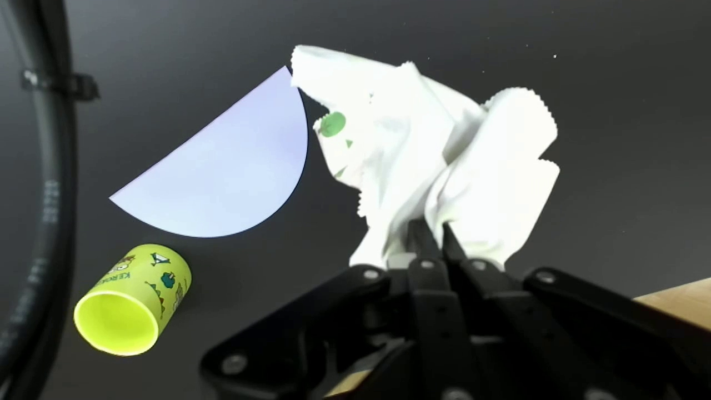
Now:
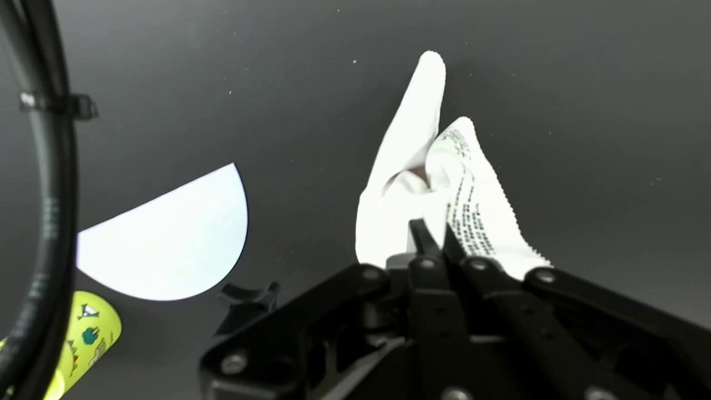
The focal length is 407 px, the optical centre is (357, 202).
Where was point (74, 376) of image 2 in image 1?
[164, 318]
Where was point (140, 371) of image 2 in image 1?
[216, 316]
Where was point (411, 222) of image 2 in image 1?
moved
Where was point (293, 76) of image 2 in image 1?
out of view
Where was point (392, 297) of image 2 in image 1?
on the gripper
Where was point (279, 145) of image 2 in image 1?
[327, 38]
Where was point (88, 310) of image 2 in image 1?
[158, 257]
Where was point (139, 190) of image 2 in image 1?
[189, 119]
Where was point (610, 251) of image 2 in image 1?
[661, 82]
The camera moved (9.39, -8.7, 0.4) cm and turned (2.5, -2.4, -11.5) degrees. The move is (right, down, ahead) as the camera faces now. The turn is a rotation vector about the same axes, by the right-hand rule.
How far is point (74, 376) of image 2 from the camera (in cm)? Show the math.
Same point in image 1: (164, 318)
Lens distortion: small
Corrected for the turn = (164, 318) rotated by (-2.5, 2.4, 11.5) degrees = (162, 296)
Parallax in x = 162 - 74 = 88 px
Pixels from centre = 162 - 357 = -195 px
Depth = (focal length * move right - pixels from centre * move ahead) / parallax = (407 * 9.39 - (-195) * 0.4) / 88 = (3821.73 - (-78)) / 88 = 3899.73 / 88 = 44.3 cm
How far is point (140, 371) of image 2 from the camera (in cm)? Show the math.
Same point in image 1: (216, 316)
Lens distortion: small
Corrected for the turn = (216, 316) rotated by (-2.5, 2.4, 11.5) degrees = (212, 305)
Parallax in x = 212 - 140 = 72 px
Pixels from centre = 212 - 357 = -145 px
Depth = (focal length * move right - pixels from centre * move ahead) / parallax = (407 * 9.39 - (-145) * 0.4) / 72 = (3821.73 - (-58)) / 72 = 3879.73 / 72 = 53.9 cm
